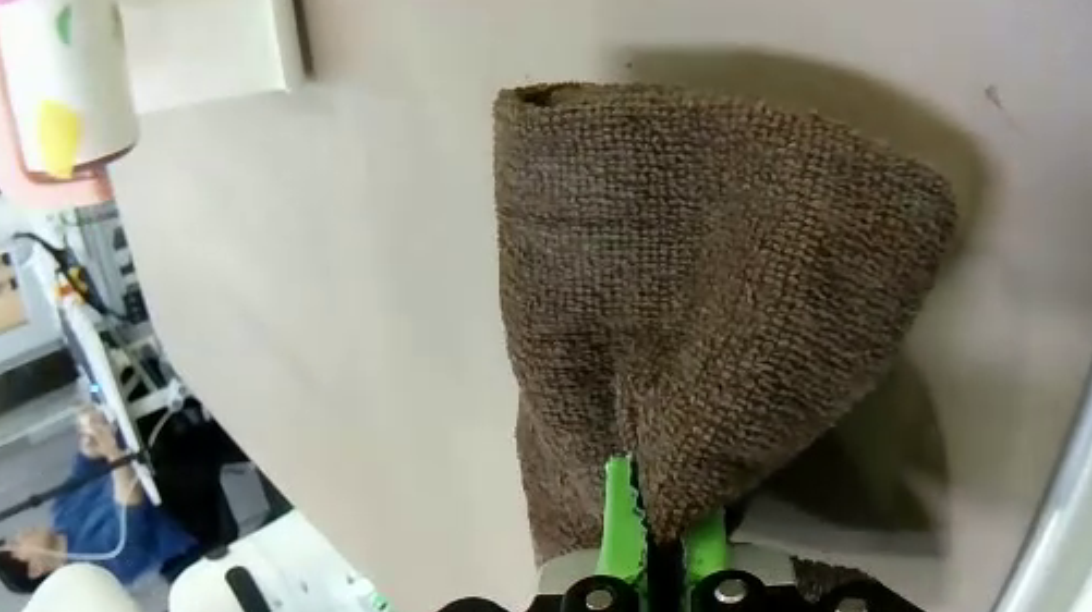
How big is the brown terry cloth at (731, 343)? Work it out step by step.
Actual size ≈ 6.5 cm
Edge pixels: (721, 96), (738, 496)
Size in the image = √((738 - 721)² + (496 - 96)²) = 400 px
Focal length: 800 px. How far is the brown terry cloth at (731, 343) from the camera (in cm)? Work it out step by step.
Distance from the camera = focal length × actual size / size in the image = 800 × 6.5 / 400 = 13.0 cm
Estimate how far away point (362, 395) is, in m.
0.375
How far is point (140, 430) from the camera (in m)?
2.064
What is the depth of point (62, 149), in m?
0.229
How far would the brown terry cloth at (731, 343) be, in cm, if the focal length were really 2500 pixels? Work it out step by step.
Distance from the camera = focal length × actual size / size in the image = 2500 × 6.5 / 400 = 40.6 cm
